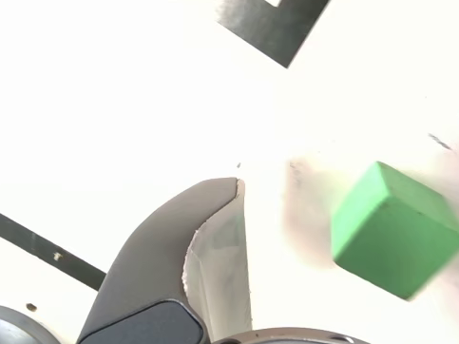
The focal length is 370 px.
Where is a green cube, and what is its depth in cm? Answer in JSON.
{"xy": [397, 230], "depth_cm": 14.9}
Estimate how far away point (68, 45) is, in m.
0.180
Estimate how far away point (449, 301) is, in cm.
20.8
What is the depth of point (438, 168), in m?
0.175
